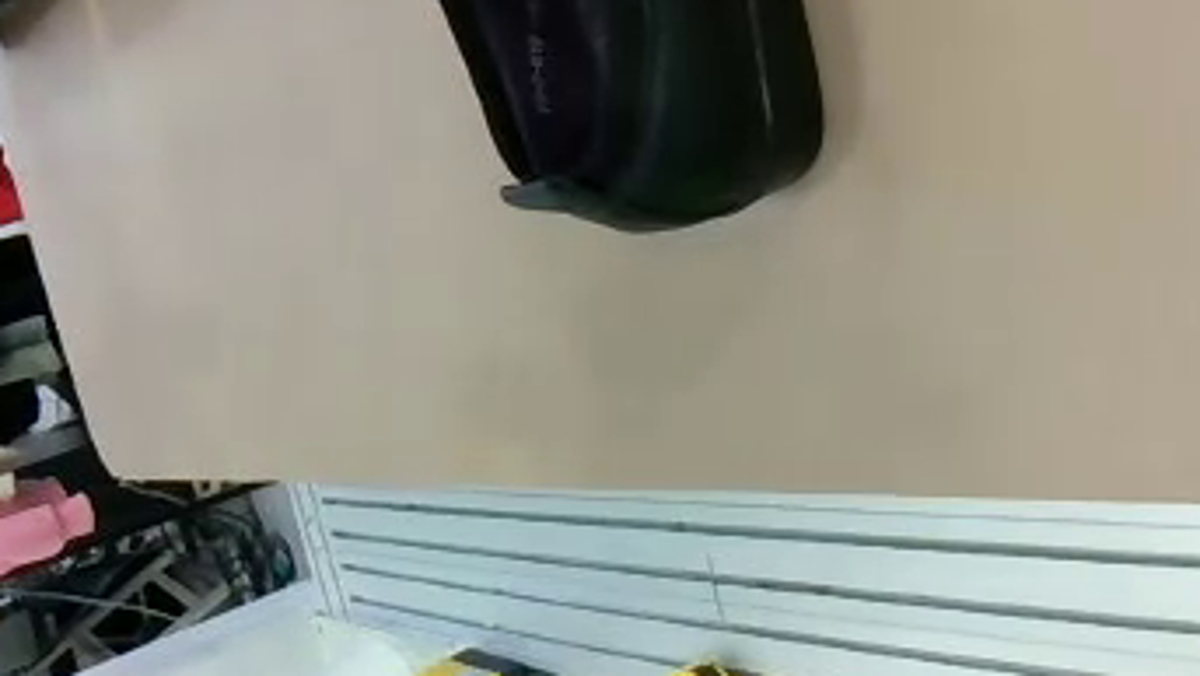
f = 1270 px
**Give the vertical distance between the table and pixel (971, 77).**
Its height is 0.000 m.

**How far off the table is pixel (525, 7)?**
Its height is 0.076 m.

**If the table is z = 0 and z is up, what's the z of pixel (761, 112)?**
Its height is 0.033 m.

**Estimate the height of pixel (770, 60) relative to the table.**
It's 0.025 m up.

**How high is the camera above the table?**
The camera is at 0.328 m.

